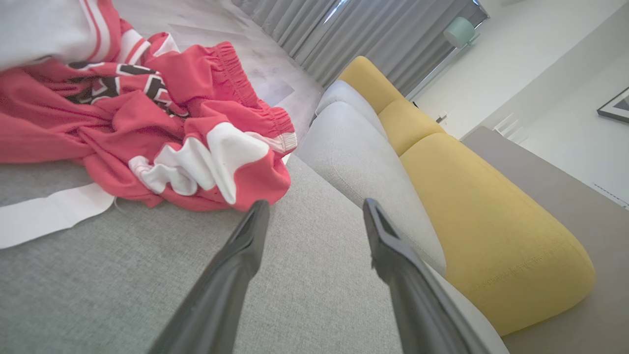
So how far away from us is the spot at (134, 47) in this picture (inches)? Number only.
7.6
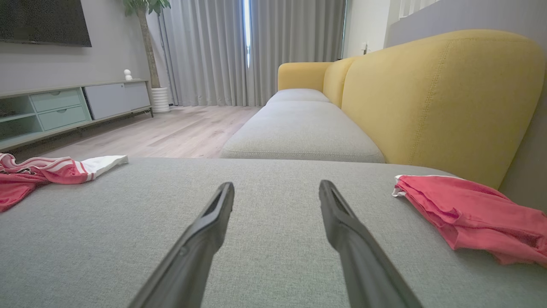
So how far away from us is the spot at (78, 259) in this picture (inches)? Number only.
9.3
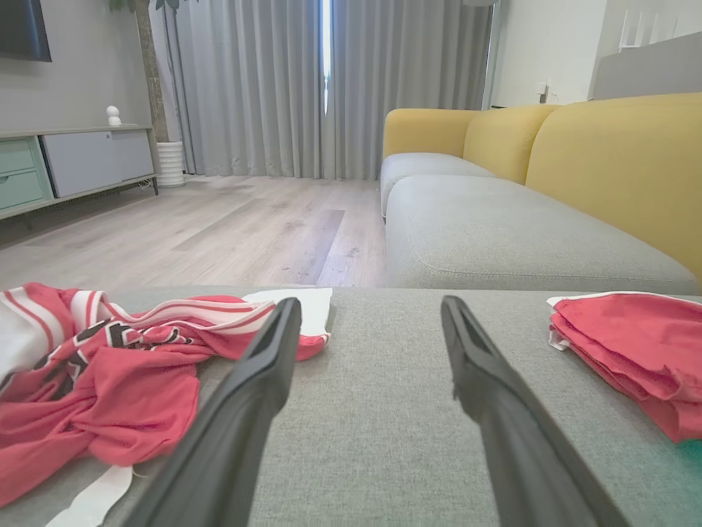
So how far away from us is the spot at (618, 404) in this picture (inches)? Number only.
9.5
